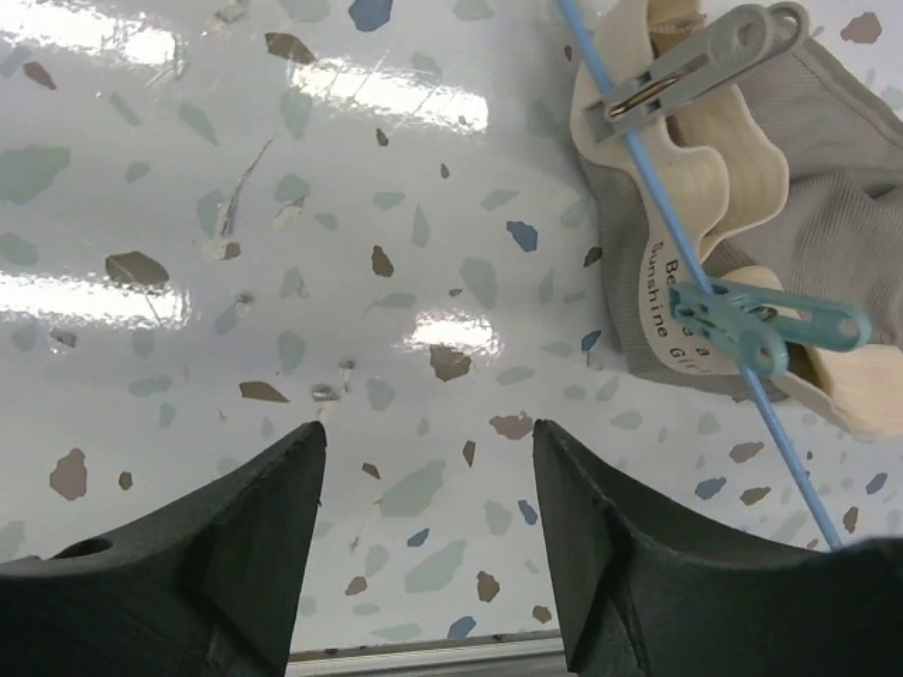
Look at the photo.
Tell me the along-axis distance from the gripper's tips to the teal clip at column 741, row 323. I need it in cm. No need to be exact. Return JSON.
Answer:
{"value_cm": 3}
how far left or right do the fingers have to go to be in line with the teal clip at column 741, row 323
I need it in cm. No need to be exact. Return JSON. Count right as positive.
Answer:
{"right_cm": 9}
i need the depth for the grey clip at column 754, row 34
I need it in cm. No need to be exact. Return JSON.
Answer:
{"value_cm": 13}
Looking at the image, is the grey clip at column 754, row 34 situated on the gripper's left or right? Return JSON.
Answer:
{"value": "right"}
